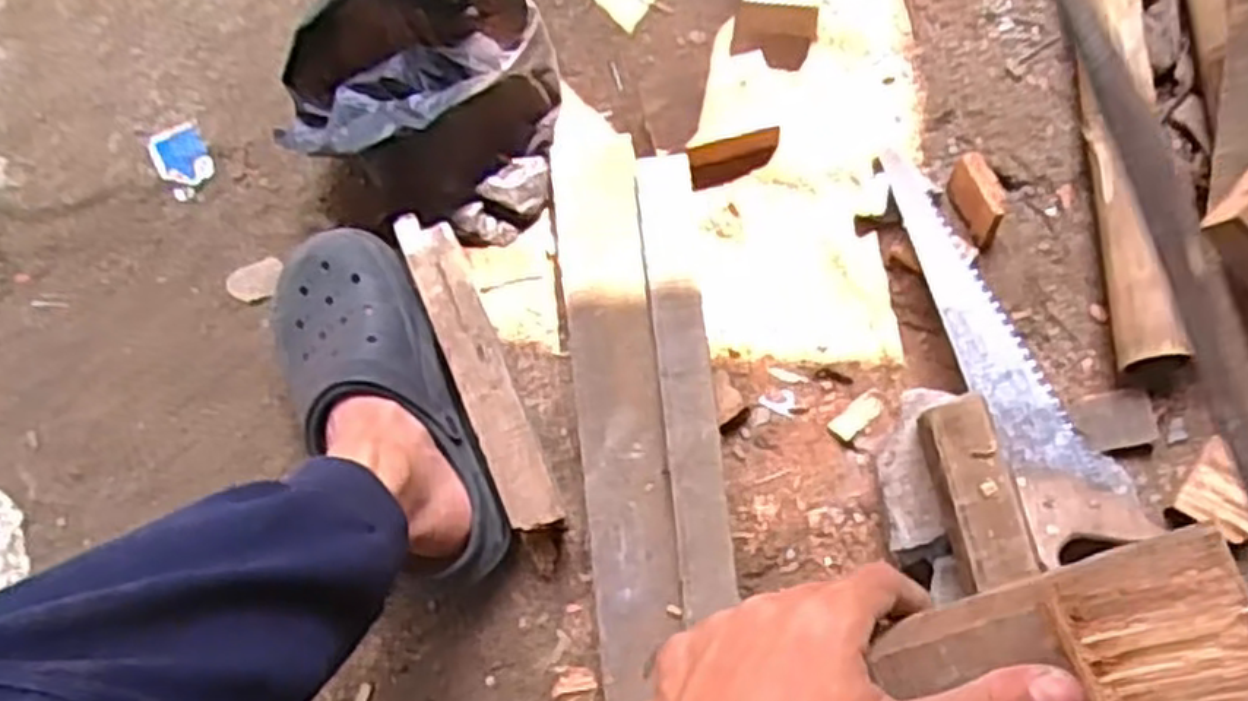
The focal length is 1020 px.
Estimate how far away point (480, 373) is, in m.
0.722
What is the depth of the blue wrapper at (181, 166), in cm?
80.7
